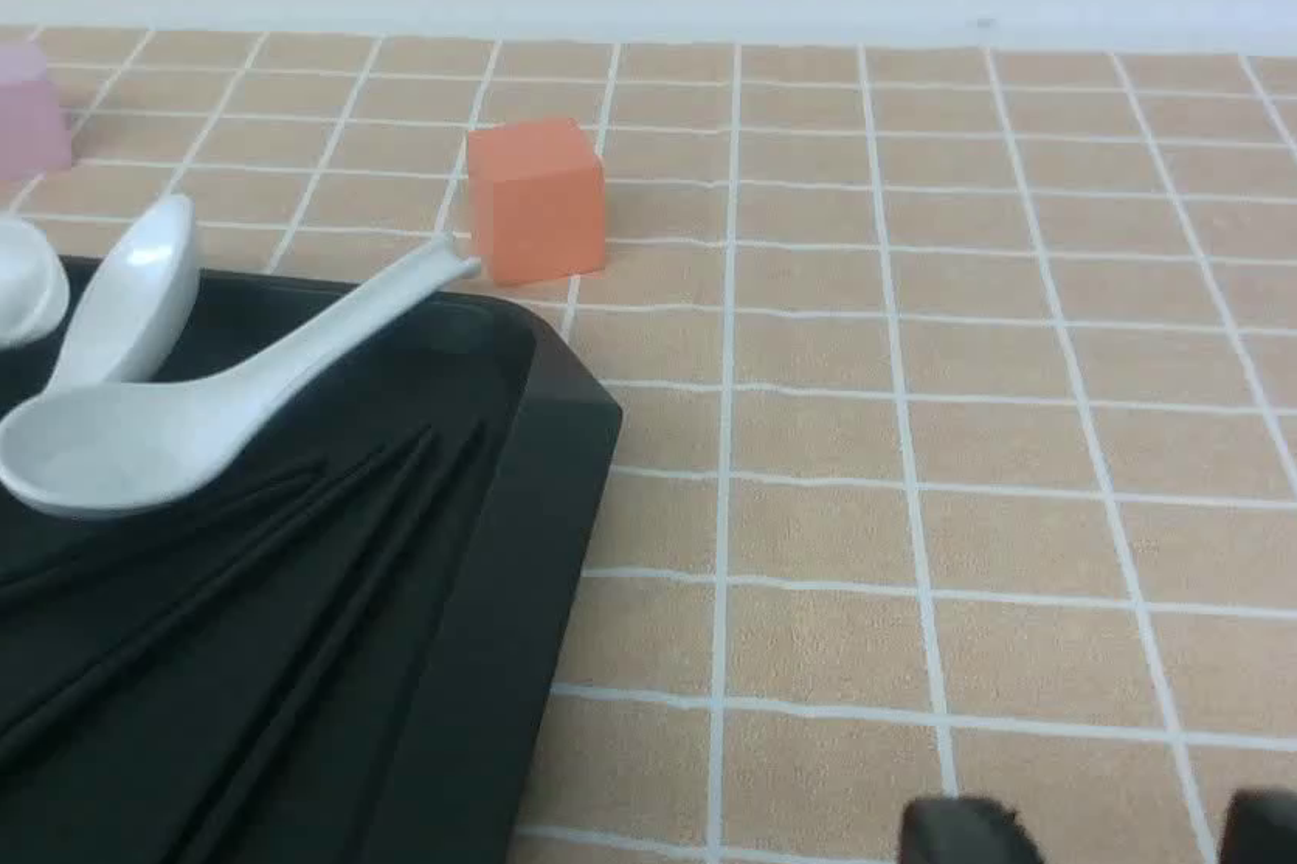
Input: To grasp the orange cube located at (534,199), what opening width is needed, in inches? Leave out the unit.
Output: 1.7
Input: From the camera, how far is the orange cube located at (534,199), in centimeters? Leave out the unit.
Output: 44.5
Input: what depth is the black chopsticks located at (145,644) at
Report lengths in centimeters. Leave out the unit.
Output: 33.9
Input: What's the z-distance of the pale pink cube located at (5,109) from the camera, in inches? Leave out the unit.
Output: 20.8
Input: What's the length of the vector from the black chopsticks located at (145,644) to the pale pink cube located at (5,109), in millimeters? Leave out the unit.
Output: 287
